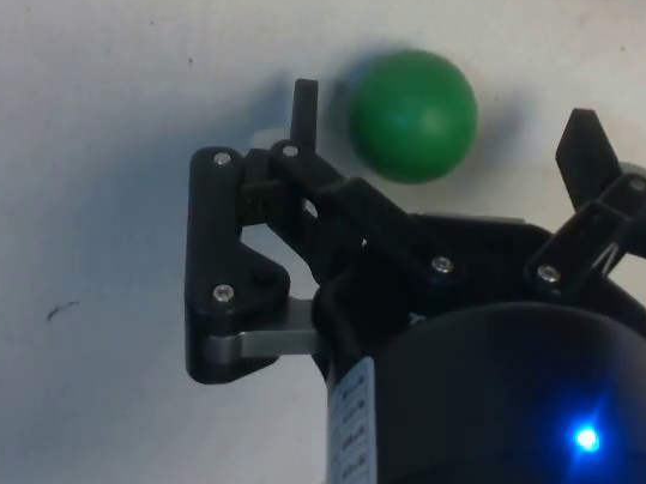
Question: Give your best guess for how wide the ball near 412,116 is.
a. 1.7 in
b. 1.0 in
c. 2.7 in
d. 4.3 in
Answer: a.

